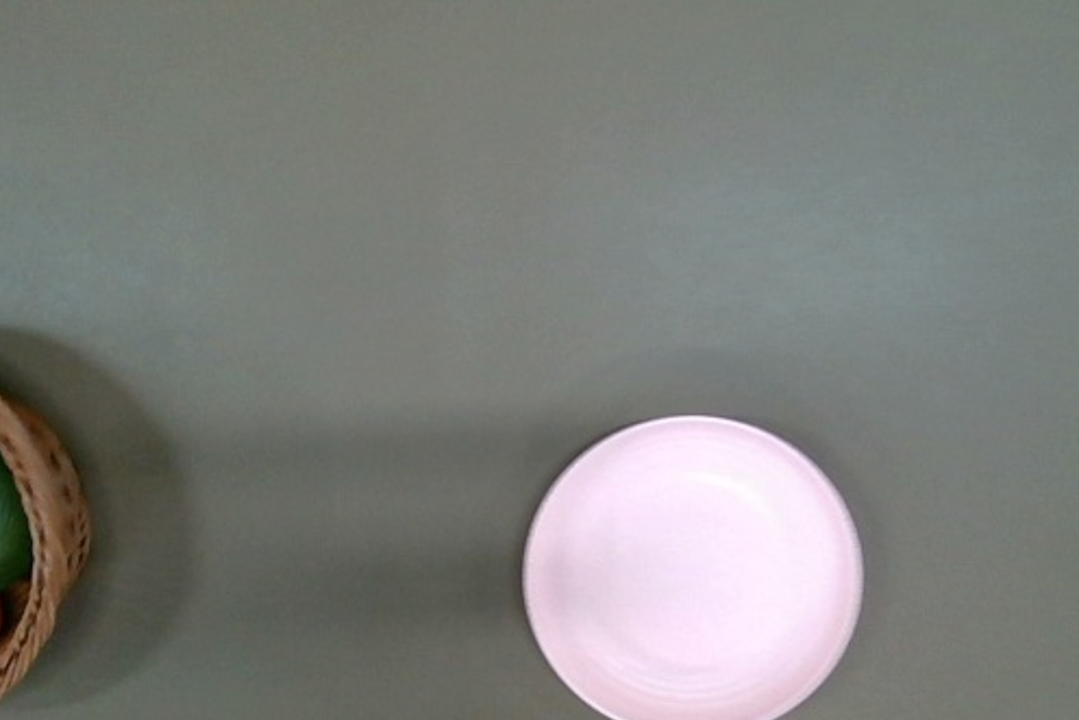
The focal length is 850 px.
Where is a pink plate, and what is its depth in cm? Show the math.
Position in the image: (692, 564)
Edge pixels: (525, 577), (860, 577)
Apparent size = 860 - 525 = 335 px
True size ~ 19.8 cm
Distance from the camera = focal length * true size / apparent size = 850 * 19.8 / 335 = 50.2 cm
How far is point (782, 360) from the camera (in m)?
0.499
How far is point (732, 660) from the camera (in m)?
0.518
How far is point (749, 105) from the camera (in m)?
0.481
